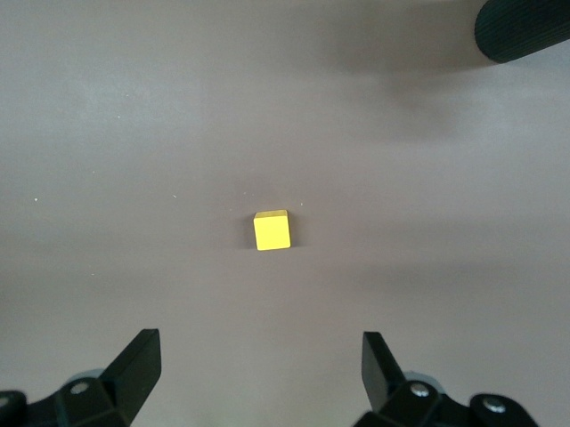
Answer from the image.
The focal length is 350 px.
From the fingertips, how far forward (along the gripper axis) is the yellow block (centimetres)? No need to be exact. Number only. 34
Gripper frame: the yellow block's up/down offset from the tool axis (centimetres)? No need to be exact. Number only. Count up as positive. +1
